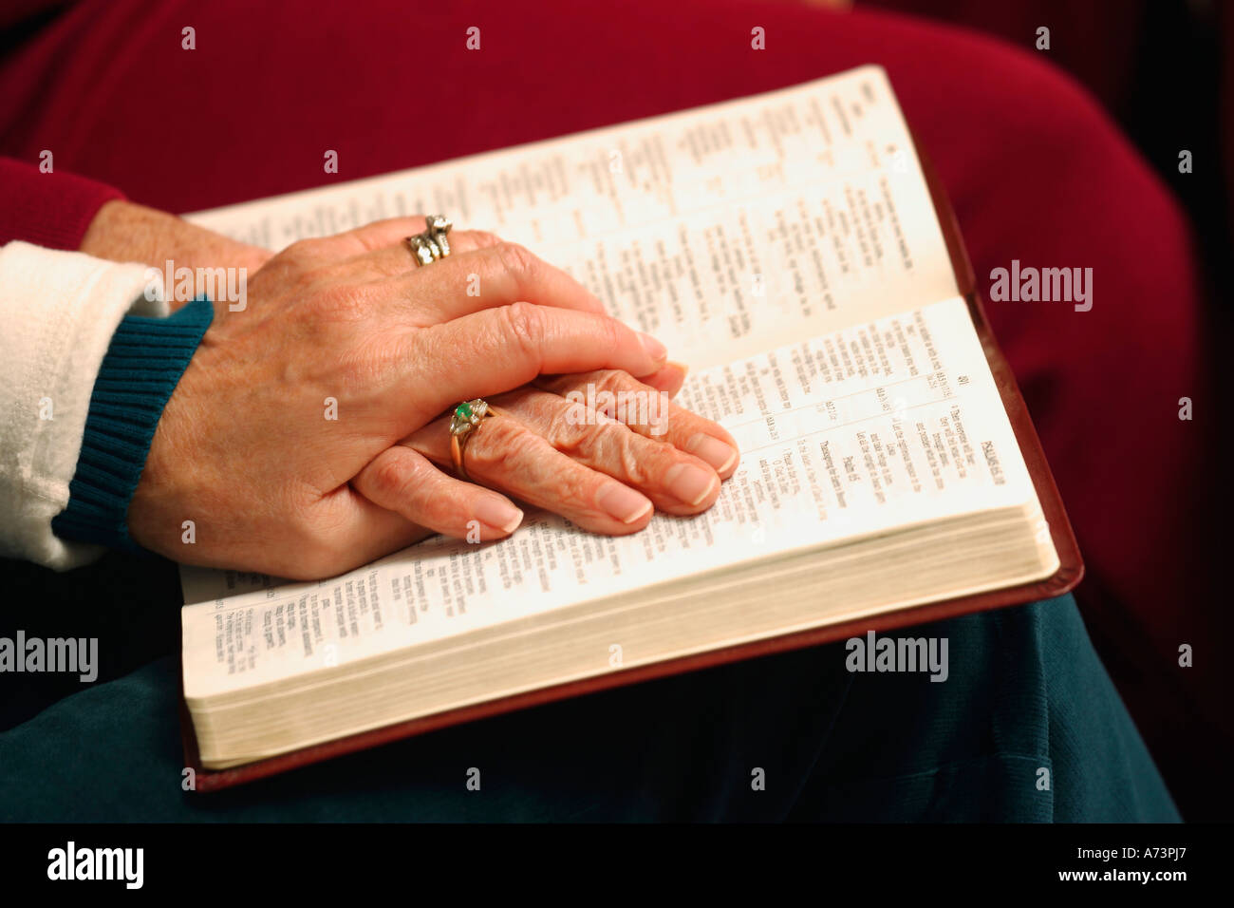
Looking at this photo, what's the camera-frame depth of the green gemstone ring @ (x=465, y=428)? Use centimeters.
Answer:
about 43.0 centimeters
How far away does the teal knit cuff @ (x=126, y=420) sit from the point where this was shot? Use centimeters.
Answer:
about 42.8 centimeters
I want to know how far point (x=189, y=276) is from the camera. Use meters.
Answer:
about 0.483 meters
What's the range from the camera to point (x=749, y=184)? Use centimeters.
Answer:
about 49.4 centimeters
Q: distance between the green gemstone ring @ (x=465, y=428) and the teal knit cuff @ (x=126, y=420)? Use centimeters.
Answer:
about 9.0 centimeters
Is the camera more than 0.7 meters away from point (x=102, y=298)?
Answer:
no
